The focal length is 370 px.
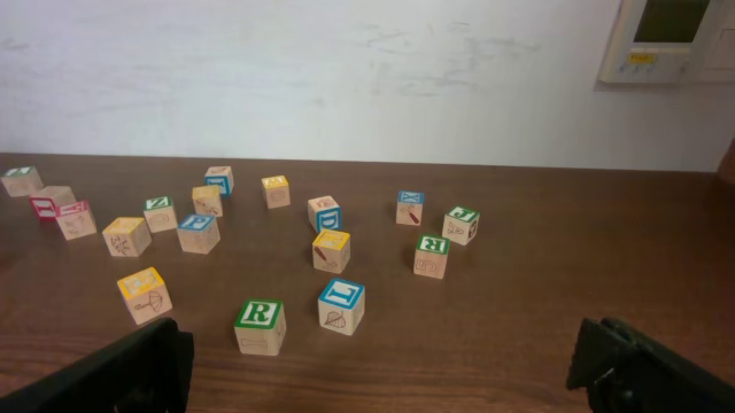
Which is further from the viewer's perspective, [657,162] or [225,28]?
[657,162]

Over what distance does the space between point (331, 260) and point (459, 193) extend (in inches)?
10.13

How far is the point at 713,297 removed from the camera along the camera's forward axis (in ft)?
1.20

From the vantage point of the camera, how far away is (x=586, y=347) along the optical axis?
0.275ft

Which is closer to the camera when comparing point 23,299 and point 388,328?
point 388,328

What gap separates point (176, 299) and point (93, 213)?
0.24m

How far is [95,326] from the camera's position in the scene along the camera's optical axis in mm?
322

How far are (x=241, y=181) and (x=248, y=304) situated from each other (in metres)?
0.32

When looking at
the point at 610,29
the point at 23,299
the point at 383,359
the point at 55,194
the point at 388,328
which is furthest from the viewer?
the point at 610,29

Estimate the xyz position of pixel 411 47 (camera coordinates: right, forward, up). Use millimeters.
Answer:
(72, 565, 240)

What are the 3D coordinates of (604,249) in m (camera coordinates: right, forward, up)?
(0.284, 0.436, -0.052)

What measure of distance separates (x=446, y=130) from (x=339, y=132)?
18.0 centimetres

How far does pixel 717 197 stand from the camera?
0.56m

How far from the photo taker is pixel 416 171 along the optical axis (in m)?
0.63

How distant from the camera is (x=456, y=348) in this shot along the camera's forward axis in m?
0.31

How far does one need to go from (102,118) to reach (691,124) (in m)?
0.98

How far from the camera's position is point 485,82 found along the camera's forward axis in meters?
0.59

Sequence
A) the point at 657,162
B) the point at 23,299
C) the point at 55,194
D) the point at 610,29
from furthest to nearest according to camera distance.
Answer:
the point at 657,162
the point at 610,29
the point at 55,194
the point at 23,299

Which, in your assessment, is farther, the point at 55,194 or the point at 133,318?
the point at 55,194

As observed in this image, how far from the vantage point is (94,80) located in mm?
594

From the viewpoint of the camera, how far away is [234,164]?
63.6cm

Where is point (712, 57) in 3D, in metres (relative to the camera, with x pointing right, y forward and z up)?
(0.523, 0.555, 0.221)

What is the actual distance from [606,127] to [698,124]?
0.15 m
